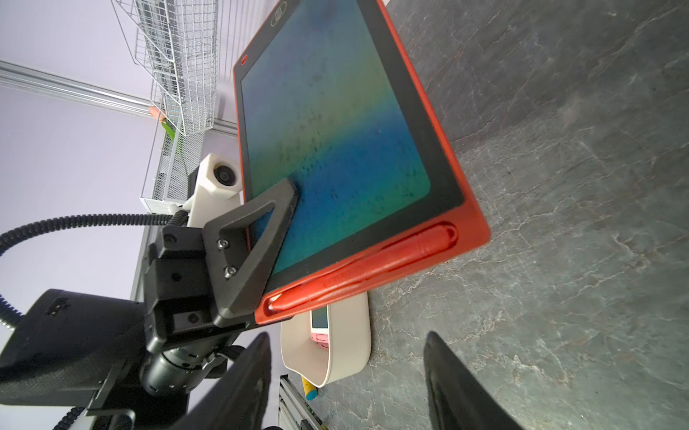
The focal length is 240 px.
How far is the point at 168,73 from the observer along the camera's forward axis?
1.769 feet

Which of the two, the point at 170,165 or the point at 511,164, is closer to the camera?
the point at 511,164

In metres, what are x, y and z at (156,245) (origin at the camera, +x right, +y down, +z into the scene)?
(-0.113, 0.020, 0.144)

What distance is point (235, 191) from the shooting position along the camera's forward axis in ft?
0.657

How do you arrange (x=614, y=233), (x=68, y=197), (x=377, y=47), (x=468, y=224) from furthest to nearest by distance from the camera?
(x=68, y=197), (x=614, y=233), (x=377, y=47), (x=468, y=224)

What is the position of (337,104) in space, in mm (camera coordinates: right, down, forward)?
(-5, -55, 136)

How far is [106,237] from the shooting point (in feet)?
1.973

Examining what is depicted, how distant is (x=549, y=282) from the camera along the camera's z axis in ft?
0.611

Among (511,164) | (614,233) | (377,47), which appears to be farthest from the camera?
(511,164)

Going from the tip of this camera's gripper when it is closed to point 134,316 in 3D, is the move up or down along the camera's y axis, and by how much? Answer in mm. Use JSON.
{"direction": "down", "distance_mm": 20}

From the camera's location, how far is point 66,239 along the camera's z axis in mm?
571

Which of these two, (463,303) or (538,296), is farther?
(463,303)

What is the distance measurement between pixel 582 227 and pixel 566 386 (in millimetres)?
106

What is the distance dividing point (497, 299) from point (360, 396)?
0.279 m

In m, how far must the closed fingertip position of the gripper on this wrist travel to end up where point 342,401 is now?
0.423

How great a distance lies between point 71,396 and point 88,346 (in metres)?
0.023

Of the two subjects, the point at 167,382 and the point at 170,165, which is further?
the point at 170,165

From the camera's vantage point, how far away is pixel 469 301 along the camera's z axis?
9.43 inches

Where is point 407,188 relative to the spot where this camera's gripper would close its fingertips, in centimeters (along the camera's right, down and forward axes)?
(2.5, -5.9, 0.5)

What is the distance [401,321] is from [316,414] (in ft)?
1.142

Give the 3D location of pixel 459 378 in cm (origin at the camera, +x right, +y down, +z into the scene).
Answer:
(3.4, 4.7, 7.2)

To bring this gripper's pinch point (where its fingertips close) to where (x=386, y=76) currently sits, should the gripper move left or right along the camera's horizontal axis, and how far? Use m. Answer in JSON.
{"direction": "right", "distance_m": 0.019}

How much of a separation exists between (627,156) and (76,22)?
0.866 metres

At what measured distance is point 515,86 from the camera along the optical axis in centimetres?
22.3

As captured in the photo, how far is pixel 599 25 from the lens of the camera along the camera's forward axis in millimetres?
175

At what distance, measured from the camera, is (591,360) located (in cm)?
16.2

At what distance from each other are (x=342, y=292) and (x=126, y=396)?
0.168 metres
